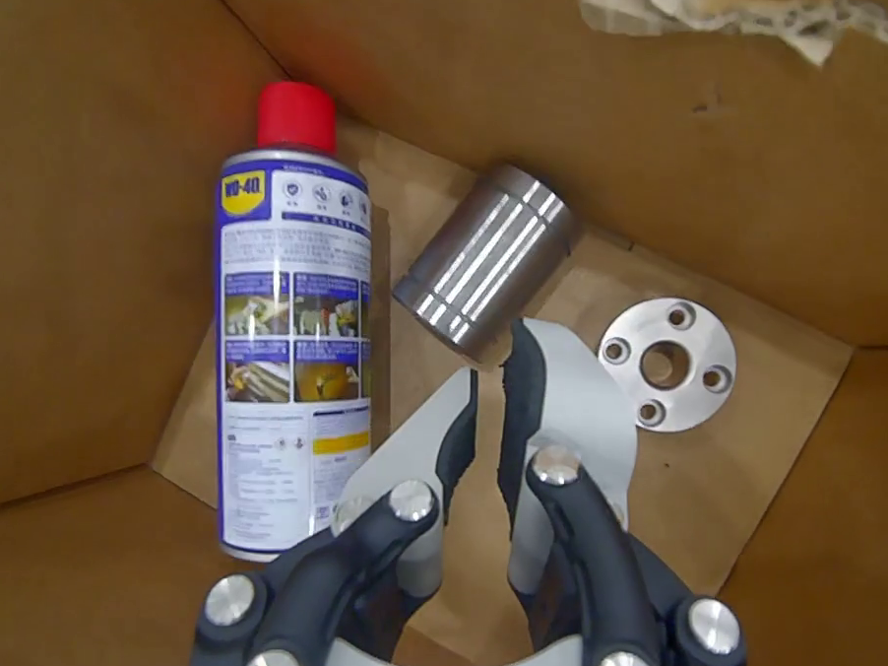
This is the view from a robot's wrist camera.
> Does the short shiny metal cylinder measure wider than 100 mm across?
no
> how far is it the red cap at [297, 117] to the short shiny metal cylinder at [487, 269]
(Unit: mm)
about 104 mm
> Can u tell how long the short shiny metal cylinder is
(Unit: mm)
about 73 mm
